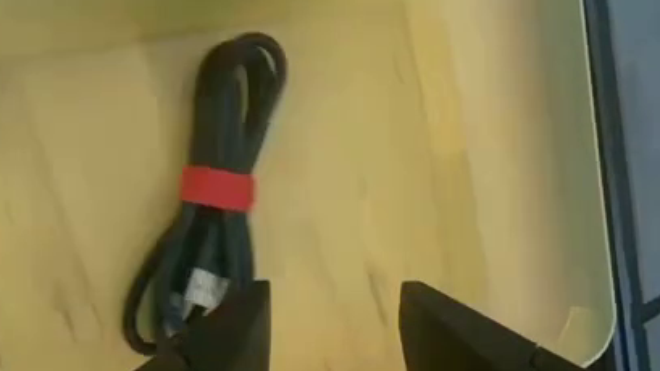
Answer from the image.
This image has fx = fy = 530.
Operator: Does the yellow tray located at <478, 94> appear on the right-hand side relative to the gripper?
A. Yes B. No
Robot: A
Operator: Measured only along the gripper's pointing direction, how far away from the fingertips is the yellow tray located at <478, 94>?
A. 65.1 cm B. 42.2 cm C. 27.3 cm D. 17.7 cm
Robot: D
